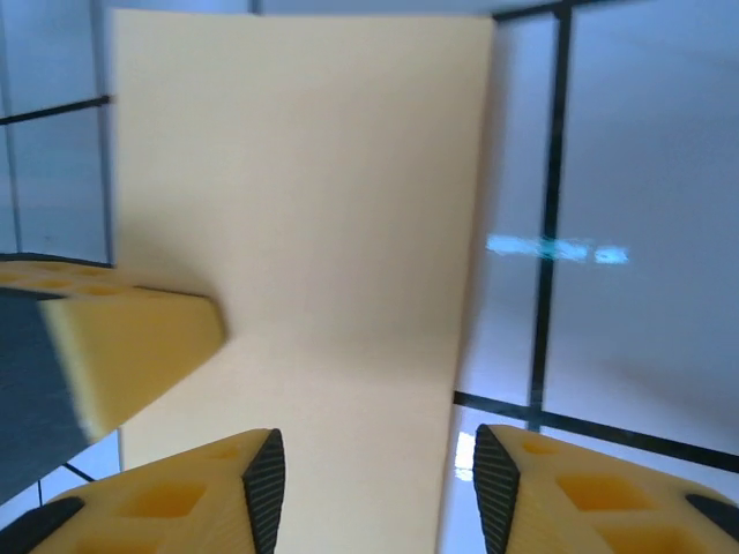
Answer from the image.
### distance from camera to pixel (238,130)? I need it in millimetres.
About 163 millimetres

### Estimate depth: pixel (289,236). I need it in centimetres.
About 15.6 centimetres

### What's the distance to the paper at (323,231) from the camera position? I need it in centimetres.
About 14.8 centimetres

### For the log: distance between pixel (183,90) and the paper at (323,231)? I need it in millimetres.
About 87 millimetres

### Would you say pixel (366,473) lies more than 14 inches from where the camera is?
Nope

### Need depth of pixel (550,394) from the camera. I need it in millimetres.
About 115 millimetres

